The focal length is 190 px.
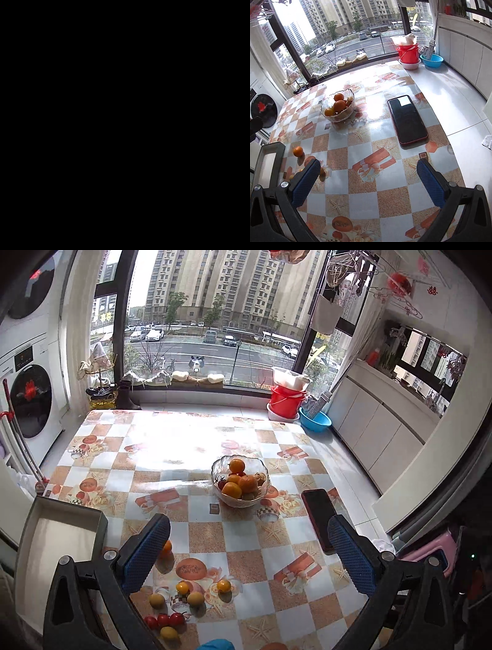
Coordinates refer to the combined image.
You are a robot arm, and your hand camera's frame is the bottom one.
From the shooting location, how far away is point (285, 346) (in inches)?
65.39

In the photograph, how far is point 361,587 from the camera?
6.1cm

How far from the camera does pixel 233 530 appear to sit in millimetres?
348

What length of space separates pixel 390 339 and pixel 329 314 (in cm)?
81.0

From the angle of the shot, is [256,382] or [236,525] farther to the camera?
[256,382]

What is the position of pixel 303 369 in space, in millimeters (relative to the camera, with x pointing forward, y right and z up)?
(1777, 584, 953)

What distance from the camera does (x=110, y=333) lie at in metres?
1.03

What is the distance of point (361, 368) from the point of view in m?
1.44

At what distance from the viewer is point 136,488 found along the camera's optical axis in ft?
1.17

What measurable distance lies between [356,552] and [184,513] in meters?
0.33

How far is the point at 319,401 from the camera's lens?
1796 millimetres

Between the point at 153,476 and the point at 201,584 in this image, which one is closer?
the point at 201,584

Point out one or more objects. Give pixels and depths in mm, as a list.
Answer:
- table [215, 536]: 331 mm

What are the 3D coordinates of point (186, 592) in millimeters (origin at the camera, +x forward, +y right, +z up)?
(233, -95, -207)

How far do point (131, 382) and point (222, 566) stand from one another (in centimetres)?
172.5

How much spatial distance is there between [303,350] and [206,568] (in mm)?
1902

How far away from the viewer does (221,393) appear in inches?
68.47

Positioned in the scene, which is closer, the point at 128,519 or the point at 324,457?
the point at 128,519
